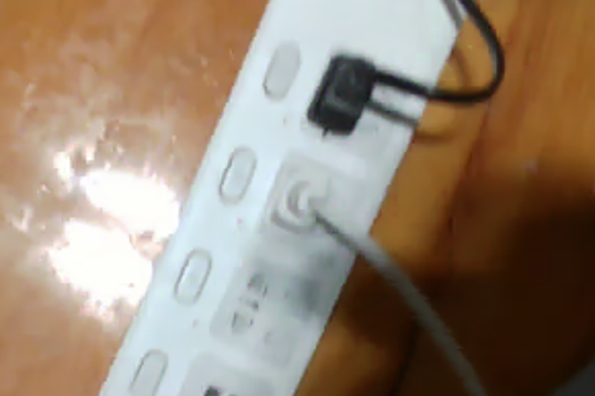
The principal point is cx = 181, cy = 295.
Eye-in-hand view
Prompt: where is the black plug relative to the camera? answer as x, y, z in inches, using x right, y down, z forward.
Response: [2.3, -2.8, 13.1]

